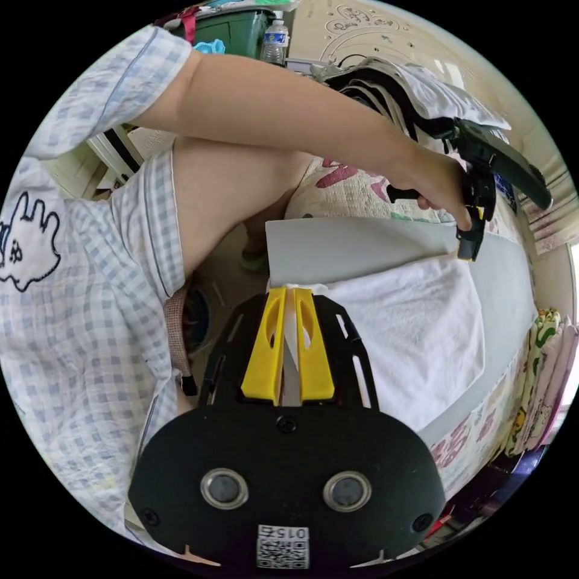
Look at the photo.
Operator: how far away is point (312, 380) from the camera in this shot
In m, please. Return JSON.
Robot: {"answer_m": 0.063}
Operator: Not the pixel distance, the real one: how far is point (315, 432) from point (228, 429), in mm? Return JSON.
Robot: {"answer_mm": 27}
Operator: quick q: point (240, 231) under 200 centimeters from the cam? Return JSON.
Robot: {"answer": true}
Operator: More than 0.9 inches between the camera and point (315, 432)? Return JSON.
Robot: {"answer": true}
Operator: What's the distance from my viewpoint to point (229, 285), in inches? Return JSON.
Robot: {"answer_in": 31.5}
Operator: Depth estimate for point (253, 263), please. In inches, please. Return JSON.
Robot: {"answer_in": 32.8}
